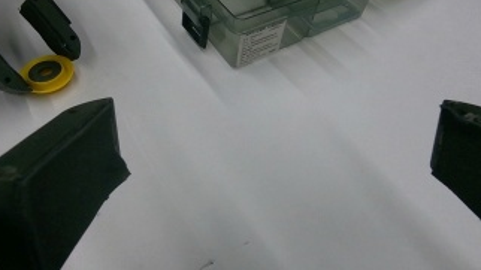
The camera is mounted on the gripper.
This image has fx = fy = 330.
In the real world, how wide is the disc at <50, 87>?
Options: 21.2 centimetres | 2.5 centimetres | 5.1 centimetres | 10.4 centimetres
2.5 centimetres
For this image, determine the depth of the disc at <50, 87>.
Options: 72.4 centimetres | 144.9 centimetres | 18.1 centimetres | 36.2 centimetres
18.1 centimetres
